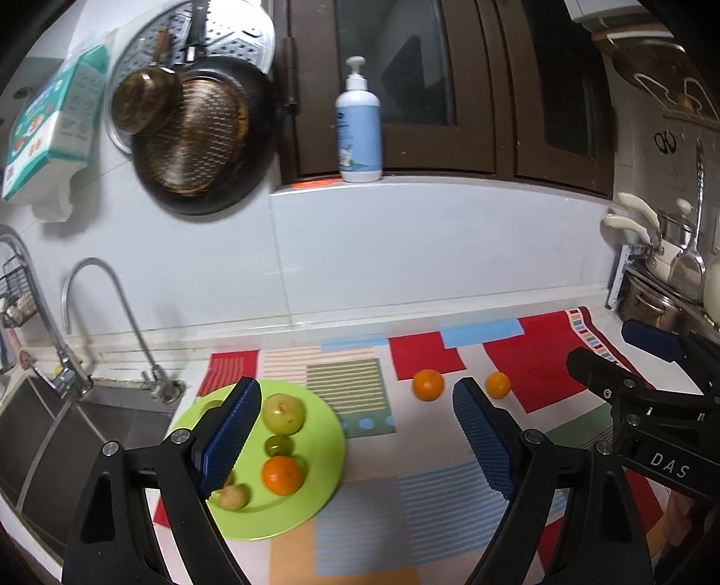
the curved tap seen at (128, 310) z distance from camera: 0.285 m
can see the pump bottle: YES
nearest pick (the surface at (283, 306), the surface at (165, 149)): the surface at (165, 149)
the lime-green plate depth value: 0.222 m
